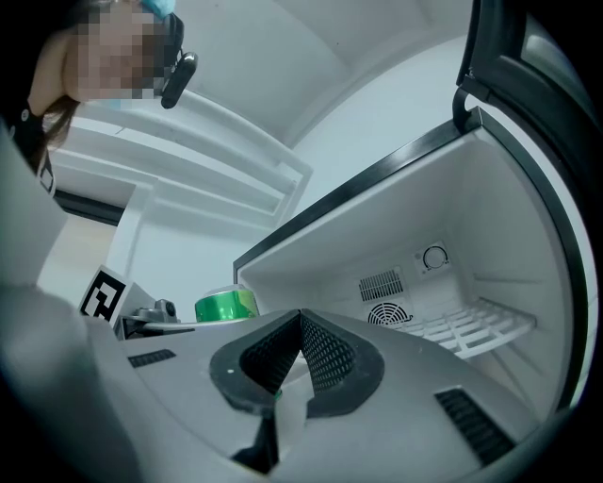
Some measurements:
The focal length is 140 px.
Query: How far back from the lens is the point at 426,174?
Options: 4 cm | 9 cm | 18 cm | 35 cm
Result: 9 cm
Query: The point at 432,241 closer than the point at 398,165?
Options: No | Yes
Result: No
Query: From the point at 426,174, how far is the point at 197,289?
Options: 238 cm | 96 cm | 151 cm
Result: 96 cm
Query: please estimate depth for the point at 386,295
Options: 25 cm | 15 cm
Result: 25 cm
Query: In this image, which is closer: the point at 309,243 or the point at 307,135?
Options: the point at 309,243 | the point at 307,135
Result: the point at 309,243
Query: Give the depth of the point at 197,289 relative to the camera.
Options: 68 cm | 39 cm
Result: 68 cm
